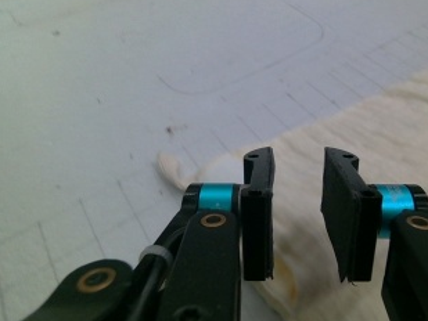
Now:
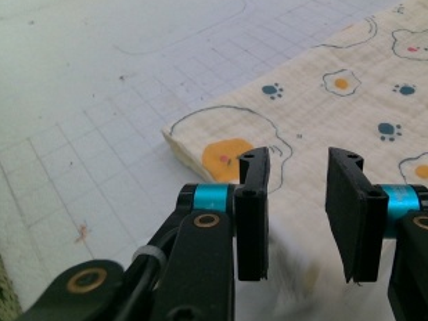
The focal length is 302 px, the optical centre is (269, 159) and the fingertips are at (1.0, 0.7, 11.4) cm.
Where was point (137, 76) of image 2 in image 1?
[190, 130]
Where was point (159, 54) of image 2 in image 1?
[218, 96]
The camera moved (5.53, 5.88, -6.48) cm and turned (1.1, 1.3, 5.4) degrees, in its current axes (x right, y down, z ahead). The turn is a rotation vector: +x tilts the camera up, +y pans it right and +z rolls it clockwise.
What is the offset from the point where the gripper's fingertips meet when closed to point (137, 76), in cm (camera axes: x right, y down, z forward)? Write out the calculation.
Match in image 1: (190, 130)
Lens distortion: small
With the camera's turn undone = (190, 130) rotated by (-1.1, -1.3, -5.4) degrees = (181, 144)
Disparity in y = 144 - 76 = 68 px
Pixels from centre = 144 - 159 = -15 px
Depth = (focal length × move down - pixels from centre × move ahead) / disparity = (302 × 5.88 - (-15) × (-6.48)) / 68 = (1775.76 - 97.2) / 68 = 1678.56 / 68 = 24.7 cm
Right of the camera = (x - centre x) × depth / focal length = (137 - 269) × 24.7 / 302 = -10.8 cm
Down from the camera = (y - centre y) × depth / focal length = (76 - 159) × 24.7 / 302 = -6.8 cm
Offset = (right, down, depth) - fingertips = (-10.8, -6.8, 24.7) - (1.0, 0.7, 11.4) = (-11.8, -7.5, 13.3) cm
Between the fingers? no
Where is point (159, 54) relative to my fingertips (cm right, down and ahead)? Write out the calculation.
Match in image 1: (218, 96)
Lens distortion: small
With the camera's turn undone = (218, 96) rotated by (-1.1, -1.3, -5.4) degrees = (206, 107)
Disparity in y = 107 - 54 = 53 px
Pixels from centre = 107 - 159 = -52 px
Depth = (focal length × move down - pixels from centre × move ahead) / disparity = (302 × 5.88 - (-52) × (-6.48)) / 53 = (1775.76 - 336.96) / 53 = 1438.8 / 53 = 27.1 cm
Right of the camera = (x - centre x) × depth / focal length = (159 - 269) × 27.1 / 302 = -9.9 cm
Down from the camera = (y - centre y) × depth / focal length = (54 - 159) × 27.1 / 302 = -9.4 cm
Offset = (right, down, depth) - fingertips = (-9.9, -9.4, 27.1) - (1.0, 0.7, 11.4) = (-10.9, -10.1, 15.7) cm
Between the fingers? no
